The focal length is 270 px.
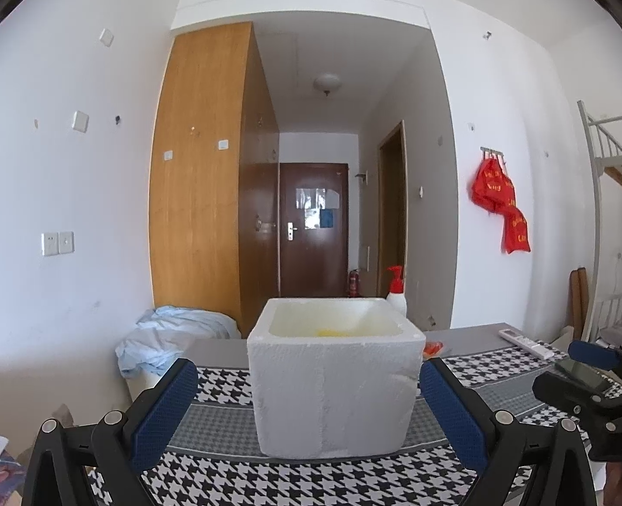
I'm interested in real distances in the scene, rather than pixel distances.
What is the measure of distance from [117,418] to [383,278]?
10.103 ft

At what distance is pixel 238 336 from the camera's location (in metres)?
1.481

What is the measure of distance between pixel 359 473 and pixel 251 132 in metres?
1.965

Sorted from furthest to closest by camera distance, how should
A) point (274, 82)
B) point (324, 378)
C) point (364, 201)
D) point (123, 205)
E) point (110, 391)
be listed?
point (364, 201) → point (274, 82) → point (123, 205) → point (110, 391) → point (324, 378)

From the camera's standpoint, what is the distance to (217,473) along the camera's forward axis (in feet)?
0.716

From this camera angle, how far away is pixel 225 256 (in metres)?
1.491

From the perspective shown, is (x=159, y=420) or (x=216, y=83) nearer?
(x=159, y=420)

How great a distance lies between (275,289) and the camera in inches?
137.34

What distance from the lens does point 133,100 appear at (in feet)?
3.636

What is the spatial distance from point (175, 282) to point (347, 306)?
1.411 metres

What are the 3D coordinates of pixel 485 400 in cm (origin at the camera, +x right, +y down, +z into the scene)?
(29.9, 24.0, 33.4)

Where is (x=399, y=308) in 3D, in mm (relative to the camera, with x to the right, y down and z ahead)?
(169, 104, 486)

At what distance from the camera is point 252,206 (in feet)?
6.196

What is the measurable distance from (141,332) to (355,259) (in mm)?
3339

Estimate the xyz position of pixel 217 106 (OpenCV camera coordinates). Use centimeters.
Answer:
(-56.4, -91.8, 141.4)

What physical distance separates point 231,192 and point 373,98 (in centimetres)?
224.9

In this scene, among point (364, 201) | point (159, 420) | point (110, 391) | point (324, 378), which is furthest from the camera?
point (364, 201)

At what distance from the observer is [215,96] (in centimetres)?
140.6

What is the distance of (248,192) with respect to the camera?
68.87 inches

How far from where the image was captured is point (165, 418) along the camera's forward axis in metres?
0.070

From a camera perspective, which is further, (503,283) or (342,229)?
(342,229)

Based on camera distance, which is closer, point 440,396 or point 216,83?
point 440,396

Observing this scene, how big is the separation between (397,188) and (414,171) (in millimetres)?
841
